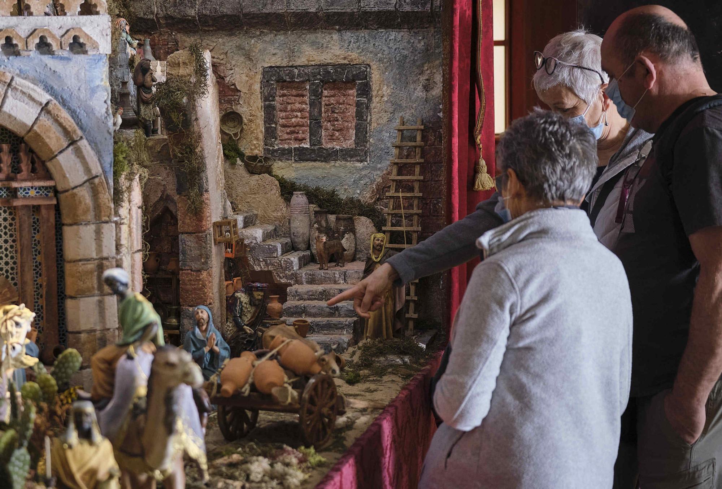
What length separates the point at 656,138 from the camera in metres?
2.04

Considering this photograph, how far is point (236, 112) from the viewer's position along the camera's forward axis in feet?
22.7

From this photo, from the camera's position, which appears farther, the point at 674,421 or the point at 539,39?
the point at 539,39

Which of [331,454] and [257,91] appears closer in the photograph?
[331,454]

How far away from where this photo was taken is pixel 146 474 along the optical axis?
5.60 feet

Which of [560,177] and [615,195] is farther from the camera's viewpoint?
[615,195]

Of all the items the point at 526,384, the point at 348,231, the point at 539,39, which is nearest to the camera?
the point at 526,384

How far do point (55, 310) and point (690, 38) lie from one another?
359 centimetres

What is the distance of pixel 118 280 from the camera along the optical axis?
1.76 meters

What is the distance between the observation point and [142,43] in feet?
22.6

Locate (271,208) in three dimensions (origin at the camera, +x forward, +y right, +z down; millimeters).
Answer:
(6977, -933, -377)

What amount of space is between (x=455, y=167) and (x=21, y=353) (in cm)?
232

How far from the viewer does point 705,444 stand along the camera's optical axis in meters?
1.98

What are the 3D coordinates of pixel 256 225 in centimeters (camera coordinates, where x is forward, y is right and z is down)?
(698, -109, -20)

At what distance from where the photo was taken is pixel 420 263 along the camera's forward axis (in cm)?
246

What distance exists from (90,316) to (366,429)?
214 cm

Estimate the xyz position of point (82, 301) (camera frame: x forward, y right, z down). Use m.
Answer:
(3.95, -1.64, 0.34)

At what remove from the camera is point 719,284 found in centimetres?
181

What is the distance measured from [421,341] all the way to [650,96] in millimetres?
3424

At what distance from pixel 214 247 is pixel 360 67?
226 centimetres

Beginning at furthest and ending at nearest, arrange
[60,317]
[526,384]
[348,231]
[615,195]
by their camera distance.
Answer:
1. [348,231]
2. [60,317]
3. [615,195]
4. [526,384]

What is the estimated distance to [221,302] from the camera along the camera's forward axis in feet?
20.9

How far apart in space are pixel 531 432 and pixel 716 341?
619 mm
